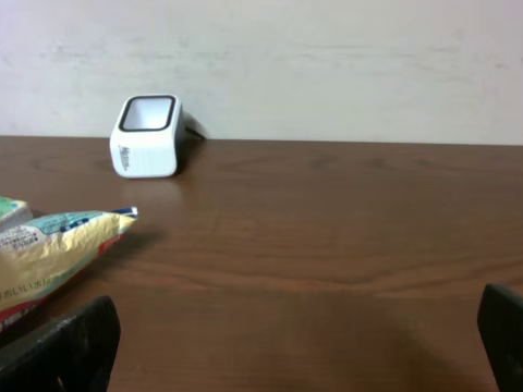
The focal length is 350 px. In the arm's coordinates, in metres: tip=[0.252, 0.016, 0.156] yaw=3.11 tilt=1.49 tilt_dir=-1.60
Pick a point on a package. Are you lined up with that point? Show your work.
Package: pixel (4, 272)
Going straight down, the gripper lands: below the image
Gap right in the image: about -0.205 m
Gap up in the image: about 0.123 m
Image right, in the arm's axes = (cos(yaw), sin(yaw)) = (cos(3.11), sin(3.11)) = (-1.000, 0.032)
Image up, in the arm's axes = (-sin(yaw), cos(yaw)) = (-0.032, -1.000)
Move = gap right * image right + gap up * image up = -0.205 * (-1.000, 0.032) + 0.123 * (-0.032, -1.000) = (0.201, -0.130) m
Goal = tip + move = (0.252, 0.016) + (0.201, -0.130) = (0.453, -0.114) m
Length of the move = sqrt(0.201^2 + (-0.130)^2) = 0.239 m
Lined up (within 0.02 m)? 0.239 >= 0.02, so no
